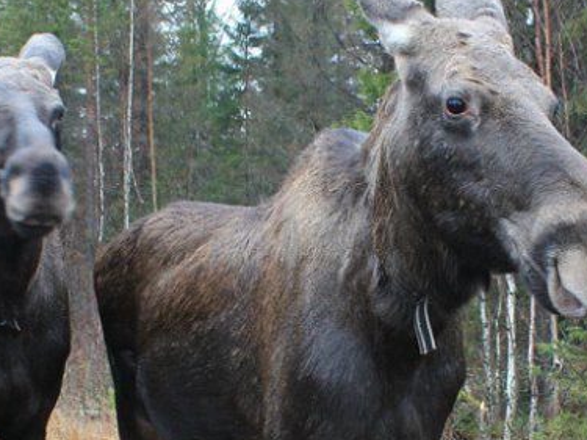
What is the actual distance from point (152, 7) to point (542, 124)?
65.8 ft

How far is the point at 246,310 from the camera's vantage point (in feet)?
11.2

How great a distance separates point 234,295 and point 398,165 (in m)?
0.98

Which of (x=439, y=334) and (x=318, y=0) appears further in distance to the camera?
(x=318, y=0)

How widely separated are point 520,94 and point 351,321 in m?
0.83

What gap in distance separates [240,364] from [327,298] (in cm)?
53

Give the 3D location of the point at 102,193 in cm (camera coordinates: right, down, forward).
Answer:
(-386, -51, 2030)

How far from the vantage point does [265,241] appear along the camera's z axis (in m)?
3.53

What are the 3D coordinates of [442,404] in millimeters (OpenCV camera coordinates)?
(474, 588, 3101)

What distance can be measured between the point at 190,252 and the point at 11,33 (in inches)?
654

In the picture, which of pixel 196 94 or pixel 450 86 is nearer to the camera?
pixel 450 86

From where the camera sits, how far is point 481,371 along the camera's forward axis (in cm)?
1221

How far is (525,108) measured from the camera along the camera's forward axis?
2.57 metres

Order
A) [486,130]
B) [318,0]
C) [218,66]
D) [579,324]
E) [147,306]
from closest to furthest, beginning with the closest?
[486,130] → [147,306] → [579,324] → [318,0] → [218,66]

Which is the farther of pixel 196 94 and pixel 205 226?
pixel 196 94

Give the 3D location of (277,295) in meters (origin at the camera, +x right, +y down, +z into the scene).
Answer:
(-0.05, 0.25, 3.24)

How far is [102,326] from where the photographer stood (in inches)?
180

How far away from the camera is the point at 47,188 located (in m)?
3.34

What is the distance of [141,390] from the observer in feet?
13.1

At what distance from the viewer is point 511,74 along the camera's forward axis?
2685 mm

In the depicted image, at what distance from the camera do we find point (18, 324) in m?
4.06

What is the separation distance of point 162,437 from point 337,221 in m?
1.40

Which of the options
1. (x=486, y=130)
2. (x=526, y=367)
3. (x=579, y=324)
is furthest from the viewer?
(x=526, y=367)
